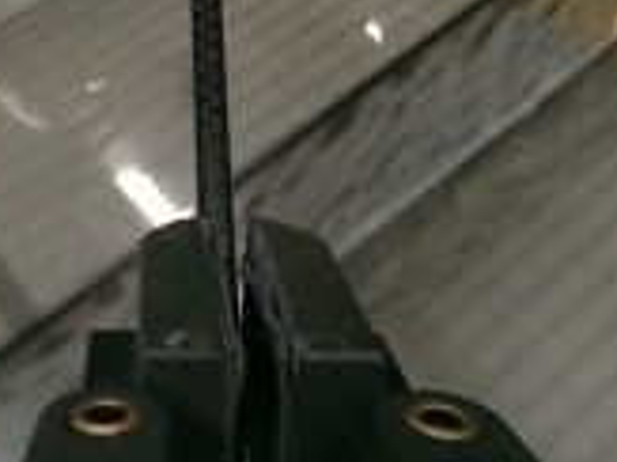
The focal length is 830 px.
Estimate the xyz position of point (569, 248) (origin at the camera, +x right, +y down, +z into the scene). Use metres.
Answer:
(0.074, 0.005, 0.262)

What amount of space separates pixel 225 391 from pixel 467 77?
174 millimetres

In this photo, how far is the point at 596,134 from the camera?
28.4cm

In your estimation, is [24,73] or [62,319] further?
[24,73]

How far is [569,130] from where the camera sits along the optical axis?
28.3 centimetres

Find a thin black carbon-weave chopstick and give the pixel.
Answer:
(210, 13)

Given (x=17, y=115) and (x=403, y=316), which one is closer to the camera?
(x=403, y=316)

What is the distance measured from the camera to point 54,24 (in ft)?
0.966

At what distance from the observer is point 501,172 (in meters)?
0.273

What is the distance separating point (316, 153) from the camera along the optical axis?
191 millimetres

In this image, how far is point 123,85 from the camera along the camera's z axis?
282 millimetres

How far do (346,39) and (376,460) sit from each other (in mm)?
243

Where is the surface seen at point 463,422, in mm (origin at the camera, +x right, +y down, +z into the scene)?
(12, 16, 73)

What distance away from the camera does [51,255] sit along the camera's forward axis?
0.246 meters

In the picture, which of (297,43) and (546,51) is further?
(297,43)

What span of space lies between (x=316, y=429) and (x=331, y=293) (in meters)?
0.016

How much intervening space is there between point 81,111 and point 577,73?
0.164m

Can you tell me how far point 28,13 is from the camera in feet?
0.973
